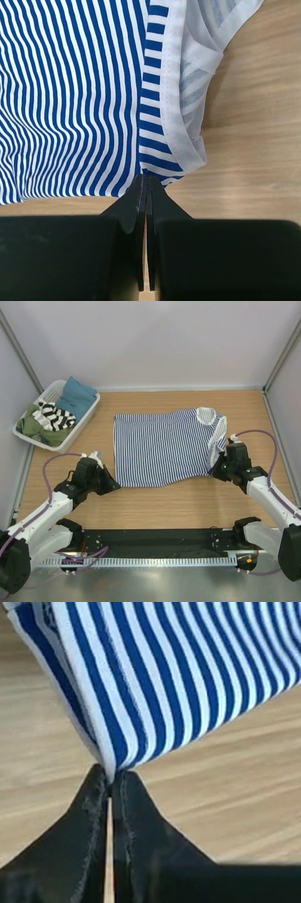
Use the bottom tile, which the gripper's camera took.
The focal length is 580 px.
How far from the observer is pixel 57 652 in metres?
0.17

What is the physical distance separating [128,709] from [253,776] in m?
0.11

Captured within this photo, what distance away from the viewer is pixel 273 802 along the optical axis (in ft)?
0.93

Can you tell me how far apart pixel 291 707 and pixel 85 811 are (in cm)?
17.9

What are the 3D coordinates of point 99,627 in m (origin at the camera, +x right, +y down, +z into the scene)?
(-0.016, -0.038, 0.173)

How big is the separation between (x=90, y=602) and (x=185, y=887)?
14.9 centimetres

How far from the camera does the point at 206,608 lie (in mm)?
202

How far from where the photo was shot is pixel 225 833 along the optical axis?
0.27 m

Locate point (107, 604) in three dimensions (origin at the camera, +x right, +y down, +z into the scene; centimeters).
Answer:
(-1.3, -4.6, 17.6)

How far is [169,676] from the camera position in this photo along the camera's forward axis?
0.606 ft

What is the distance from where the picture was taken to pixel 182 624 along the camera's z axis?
0.638ft

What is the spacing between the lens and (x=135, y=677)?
17.6 cm

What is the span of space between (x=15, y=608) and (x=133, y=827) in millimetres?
90

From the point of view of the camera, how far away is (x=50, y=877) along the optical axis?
0.257 ft

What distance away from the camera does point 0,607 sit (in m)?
0.17

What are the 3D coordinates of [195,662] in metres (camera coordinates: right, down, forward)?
(0.015, -0.030, 0.194)
